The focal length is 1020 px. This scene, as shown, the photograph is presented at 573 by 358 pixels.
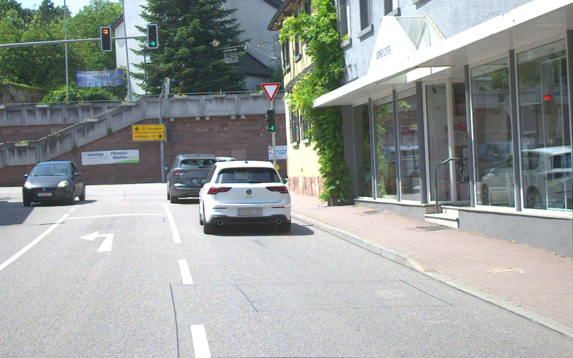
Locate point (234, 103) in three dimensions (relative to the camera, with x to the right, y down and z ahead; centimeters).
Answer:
(-311, -441, 6360)

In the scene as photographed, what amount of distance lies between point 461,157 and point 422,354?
1237cm

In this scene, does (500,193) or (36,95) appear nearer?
(500,193)

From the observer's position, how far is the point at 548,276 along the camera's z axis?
39.6ft

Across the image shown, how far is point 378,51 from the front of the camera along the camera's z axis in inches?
926

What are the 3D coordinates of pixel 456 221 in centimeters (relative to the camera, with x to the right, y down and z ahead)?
(311, 83, 1848)

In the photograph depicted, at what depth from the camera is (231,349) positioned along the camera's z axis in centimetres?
823

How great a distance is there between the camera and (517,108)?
58.4 ft

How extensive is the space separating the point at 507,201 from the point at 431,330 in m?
8.30

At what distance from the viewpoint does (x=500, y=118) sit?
17.4 metres

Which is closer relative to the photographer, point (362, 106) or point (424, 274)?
point (424, 274)

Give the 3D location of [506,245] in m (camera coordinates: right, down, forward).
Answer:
(3.27, 1.03, 15.02)

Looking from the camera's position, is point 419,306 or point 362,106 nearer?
point 419,306

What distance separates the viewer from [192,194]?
33024 mm

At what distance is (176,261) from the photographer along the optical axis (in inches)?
598

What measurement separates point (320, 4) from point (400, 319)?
18893 millimetres

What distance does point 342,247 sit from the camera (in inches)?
678

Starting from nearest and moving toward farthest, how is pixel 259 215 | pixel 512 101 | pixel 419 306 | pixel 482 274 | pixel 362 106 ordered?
pixel 419 306 → pixel 482 274 → pixel 512 101 → pixel 259 215 → pixel 362 106

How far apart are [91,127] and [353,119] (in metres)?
39.0

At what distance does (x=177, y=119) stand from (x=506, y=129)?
47253mm

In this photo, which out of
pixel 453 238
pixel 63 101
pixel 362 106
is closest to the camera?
pixel 453 238

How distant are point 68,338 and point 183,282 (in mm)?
3949

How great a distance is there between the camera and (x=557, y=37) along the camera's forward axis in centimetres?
1376
